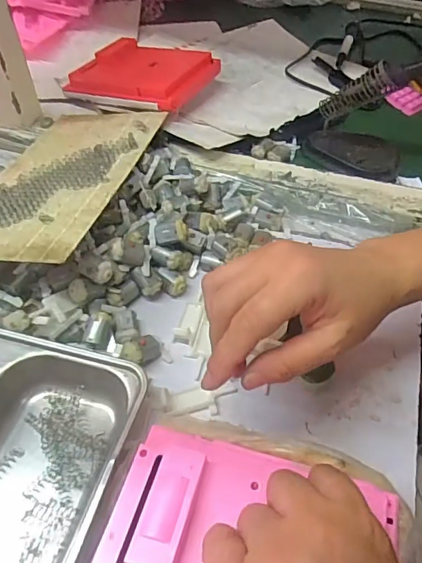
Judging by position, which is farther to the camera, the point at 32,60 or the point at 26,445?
the point at 32,60

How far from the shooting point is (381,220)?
1.560ft

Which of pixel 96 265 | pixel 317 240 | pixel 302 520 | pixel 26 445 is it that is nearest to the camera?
pixel 302 520

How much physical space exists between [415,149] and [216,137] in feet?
0.835

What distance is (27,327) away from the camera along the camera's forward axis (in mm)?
380

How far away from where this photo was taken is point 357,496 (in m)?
0.234

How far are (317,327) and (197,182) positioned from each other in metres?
0.246

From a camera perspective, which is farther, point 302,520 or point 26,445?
point 26,445

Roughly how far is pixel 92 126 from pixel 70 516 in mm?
400

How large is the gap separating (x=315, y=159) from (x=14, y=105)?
348mm

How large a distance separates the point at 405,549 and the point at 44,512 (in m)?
0.230

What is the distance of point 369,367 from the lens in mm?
394

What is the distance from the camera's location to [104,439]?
14.18 inches

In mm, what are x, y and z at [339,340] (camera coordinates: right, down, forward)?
(75, 34, 271)

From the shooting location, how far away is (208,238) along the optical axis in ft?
1.440

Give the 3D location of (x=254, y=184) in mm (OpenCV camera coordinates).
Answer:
(48, -106, 512)

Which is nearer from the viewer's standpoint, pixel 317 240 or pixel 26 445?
pixel 26 445

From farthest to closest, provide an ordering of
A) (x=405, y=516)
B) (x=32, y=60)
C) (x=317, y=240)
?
(x=32, y=60) → (x=317, y=240) → (x=405, y=516)

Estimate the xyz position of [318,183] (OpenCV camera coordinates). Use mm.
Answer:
(119, -108, 508)

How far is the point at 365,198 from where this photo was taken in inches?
19.32

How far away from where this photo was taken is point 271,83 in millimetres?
655

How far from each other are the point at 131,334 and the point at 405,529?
0.239m

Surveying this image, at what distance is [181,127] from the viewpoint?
556 mm
